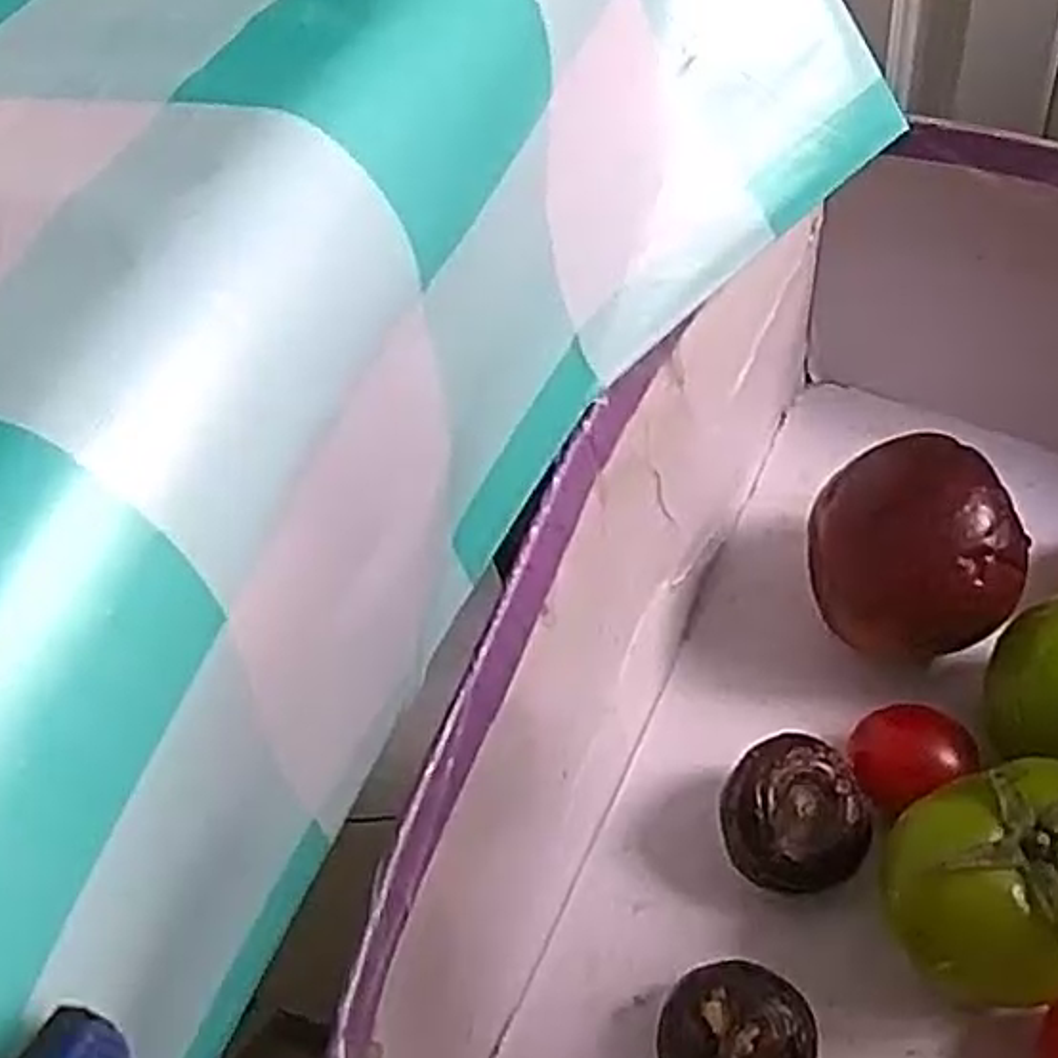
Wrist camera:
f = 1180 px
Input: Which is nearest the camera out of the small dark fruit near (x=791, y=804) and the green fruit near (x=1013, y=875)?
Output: The green fruit
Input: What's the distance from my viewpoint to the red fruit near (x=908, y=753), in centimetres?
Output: 30.4 centimetres
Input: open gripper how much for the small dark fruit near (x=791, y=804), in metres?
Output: 0.039 metres
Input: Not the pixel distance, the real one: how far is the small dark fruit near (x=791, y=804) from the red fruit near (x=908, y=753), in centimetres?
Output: 3.5 centimetres
